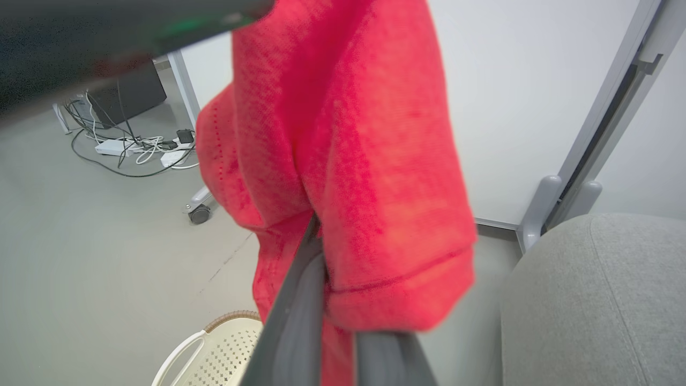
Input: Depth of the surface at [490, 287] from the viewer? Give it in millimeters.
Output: about 620 mm
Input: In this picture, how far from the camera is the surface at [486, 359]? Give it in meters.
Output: about 0.50 m
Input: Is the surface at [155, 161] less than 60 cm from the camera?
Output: no
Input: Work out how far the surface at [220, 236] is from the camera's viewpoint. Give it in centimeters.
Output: about 79 cm
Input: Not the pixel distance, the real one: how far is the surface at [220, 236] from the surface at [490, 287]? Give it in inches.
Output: about 29 in
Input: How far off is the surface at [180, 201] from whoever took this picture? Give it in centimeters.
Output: about 93 cm
